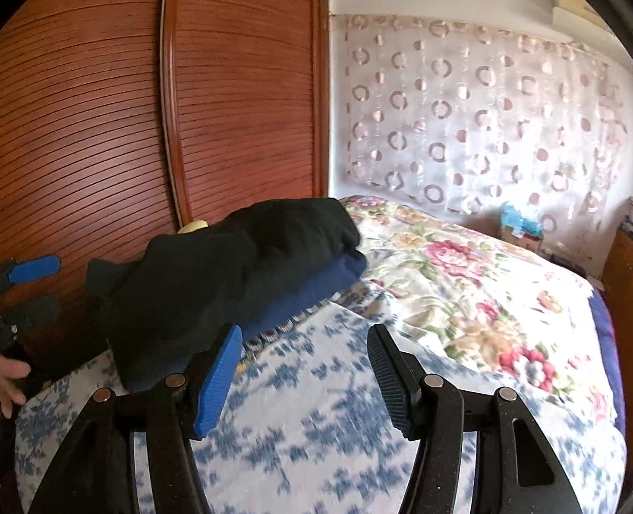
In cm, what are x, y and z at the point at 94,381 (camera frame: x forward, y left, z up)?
(24.1, 29.5, -16.6)

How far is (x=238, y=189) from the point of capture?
1028 millimetres

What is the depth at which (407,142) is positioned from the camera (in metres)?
1.632

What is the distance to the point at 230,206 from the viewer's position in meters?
1.022

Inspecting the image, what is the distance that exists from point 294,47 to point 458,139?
43.69 inches

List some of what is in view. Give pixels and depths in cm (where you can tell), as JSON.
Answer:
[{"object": "floral quilt", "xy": [479, 291]}, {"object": "wooden wardrobe", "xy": [91, 119]}, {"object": "blue-flowered sheet", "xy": [328, 442], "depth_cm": 23.1}]

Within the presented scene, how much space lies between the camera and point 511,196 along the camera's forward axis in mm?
1361

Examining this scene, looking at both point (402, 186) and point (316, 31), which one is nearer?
point (316, 31)

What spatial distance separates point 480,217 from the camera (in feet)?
5.053

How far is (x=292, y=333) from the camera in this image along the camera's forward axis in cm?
36.4

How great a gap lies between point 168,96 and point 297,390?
860mm

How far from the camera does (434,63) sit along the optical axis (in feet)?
4.115

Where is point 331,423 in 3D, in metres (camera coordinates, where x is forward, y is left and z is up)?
(0.251, -0.017, -0.177)

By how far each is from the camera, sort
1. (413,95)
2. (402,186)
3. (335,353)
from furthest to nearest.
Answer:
(402,186) > (413,95) > (335,353)

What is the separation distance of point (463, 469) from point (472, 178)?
1699 millimetres

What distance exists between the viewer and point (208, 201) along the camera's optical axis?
3.032 feet

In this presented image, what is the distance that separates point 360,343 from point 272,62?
110.5 centimetres

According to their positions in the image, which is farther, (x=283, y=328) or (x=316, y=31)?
(x=316, y=31)
